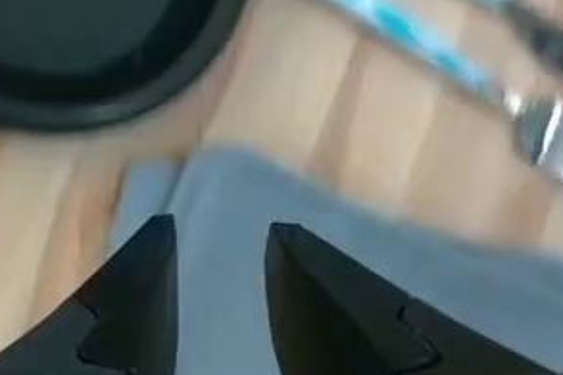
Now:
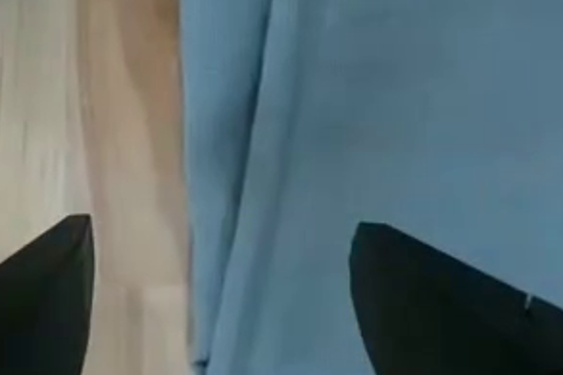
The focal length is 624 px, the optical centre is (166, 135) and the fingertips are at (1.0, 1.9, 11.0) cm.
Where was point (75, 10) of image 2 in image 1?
[62, 191]
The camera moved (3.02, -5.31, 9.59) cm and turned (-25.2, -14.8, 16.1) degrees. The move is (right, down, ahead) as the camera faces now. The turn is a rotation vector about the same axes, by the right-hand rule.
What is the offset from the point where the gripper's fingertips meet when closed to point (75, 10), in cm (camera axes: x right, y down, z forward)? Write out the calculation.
In image 1: (62, 191)
Lens distortion: small
Without the rotation = (62, 191) rotated by (25.2, 14.8, -16.1) degrees = (204, -85)
Shift in x = 204 - 75 = 129 px
Pixels from centre = 204 - 166 = 38 px
Depth = (focal length × move right - pixels from centre × move ahead) / shift = (624 × 3.02 - 38 × 9.59) / 129 = (1884.48 - 364.42) / 129 = 1520.06 / 129 = 11.8 cm
Right of the camera = (x - centre x) × depth / focal length = (75 - 166) × 11.8 / 624 = -1.7 cm
Down from the camera = (y - centre y) × depth / focal length = (10 - 135) × 11.8 / 624 = -2.4 cm
From the fingertips = (right, down, depth) - fingertips = (-1.7, -2.4, 11.8) - (1.0, 1.9, 11.0) = (-2.7, -4.3, 0.8) cm
Between the fingers? no
